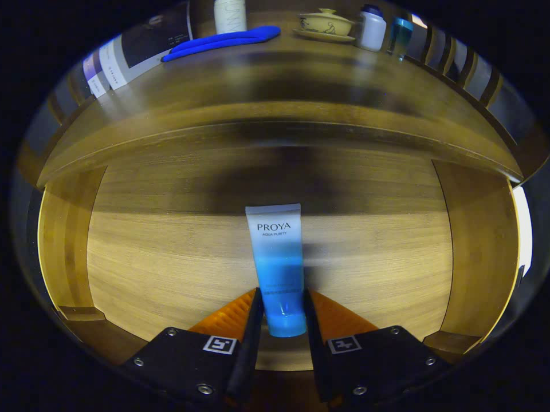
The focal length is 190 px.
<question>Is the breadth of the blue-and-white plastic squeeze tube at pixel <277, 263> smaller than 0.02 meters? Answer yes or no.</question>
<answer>no</answer>
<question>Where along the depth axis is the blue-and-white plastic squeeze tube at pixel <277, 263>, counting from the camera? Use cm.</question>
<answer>11.5 centimeters</answer>
